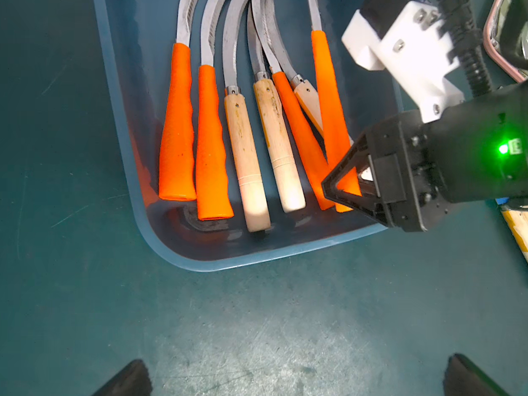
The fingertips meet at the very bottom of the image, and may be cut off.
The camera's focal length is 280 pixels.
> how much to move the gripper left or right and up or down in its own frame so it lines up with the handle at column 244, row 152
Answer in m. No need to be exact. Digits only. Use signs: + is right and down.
-0.04, -0.02
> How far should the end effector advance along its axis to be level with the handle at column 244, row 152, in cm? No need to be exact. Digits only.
21
